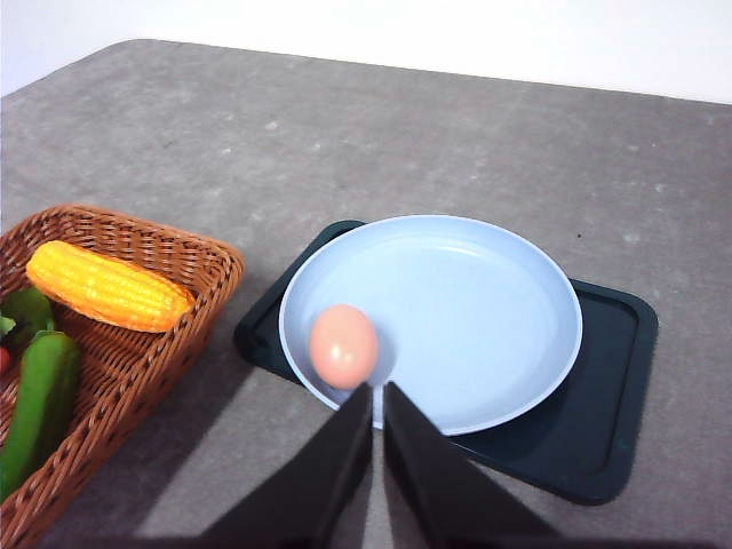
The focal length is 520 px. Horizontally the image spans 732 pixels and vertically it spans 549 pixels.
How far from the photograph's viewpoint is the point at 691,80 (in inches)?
23.14

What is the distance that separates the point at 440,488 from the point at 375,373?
26.3 centimetres

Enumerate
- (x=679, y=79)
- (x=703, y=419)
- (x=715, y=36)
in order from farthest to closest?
(x=679, y=79) → (x=715, y=36) → (x=703, y=419)

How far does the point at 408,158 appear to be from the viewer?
548 millimetres

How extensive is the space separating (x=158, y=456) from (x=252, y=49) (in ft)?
2.246

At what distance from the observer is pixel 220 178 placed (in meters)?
0.543

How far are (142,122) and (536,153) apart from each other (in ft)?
1.562

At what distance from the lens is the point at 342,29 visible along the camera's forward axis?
0.729 meters

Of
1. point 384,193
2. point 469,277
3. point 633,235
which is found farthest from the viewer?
point 384,193

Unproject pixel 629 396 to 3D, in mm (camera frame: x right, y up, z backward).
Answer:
(154, -75, -315)

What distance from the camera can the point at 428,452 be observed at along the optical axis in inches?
3.47

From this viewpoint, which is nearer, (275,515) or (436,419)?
(275,515)

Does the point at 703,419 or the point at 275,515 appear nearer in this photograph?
the point at 275,515

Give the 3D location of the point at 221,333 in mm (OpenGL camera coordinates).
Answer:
(-115, -45, -385)

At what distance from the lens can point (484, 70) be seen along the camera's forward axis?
2.233 ft

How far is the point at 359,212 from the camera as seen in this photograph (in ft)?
1.585

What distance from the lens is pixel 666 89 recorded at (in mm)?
605

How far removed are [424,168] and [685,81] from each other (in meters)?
0.328

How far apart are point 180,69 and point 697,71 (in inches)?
26.87

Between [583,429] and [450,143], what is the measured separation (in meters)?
0.352

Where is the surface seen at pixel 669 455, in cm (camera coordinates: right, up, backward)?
(16.6, -10.3, -29.4)

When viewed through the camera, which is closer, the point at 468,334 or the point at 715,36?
the point at 468,334

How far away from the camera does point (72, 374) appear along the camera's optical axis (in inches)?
12.98
